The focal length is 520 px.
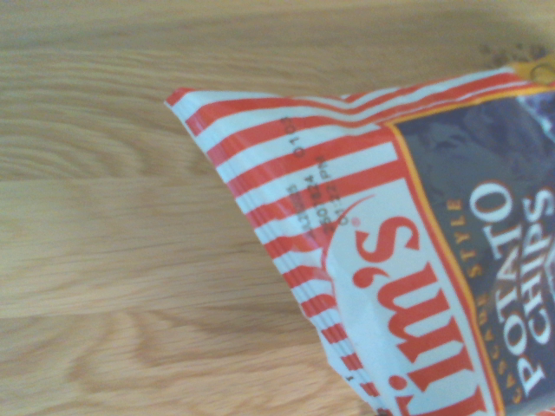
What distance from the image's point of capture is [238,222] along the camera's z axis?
221mm

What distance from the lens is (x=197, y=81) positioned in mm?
228
